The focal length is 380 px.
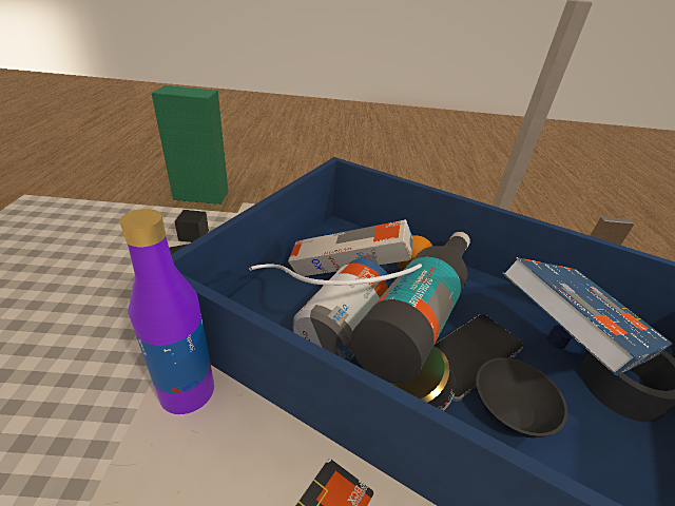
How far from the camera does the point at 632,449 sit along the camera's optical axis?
1.376 ft

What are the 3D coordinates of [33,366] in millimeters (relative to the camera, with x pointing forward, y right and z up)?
(447, -356, -133)

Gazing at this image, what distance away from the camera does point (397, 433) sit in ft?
1.105

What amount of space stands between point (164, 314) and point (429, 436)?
0.811ft

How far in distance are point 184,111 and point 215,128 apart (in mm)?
190

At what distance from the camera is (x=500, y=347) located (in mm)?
511

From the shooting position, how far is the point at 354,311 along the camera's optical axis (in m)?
0.448

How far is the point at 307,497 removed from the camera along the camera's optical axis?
359 millimetres

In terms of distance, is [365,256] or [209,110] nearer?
[365,256]

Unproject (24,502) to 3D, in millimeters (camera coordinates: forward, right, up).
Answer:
(338, -277, -221)

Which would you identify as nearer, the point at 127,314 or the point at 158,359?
the point at 158,359

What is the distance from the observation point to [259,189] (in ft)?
8.921

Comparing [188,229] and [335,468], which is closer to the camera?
[335,468]

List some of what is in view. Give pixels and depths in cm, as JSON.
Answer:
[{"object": "bottle", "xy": [411, 313], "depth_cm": 37.9}, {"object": "bowl", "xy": [521, 397], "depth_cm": 45.6}, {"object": "book", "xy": [589, 314], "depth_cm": 36.9}]

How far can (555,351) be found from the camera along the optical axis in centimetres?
52.4

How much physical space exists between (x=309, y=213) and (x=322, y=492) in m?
0.435

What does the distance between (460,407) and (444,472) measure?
126 mm

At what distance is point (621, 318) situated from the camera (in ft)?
1.406
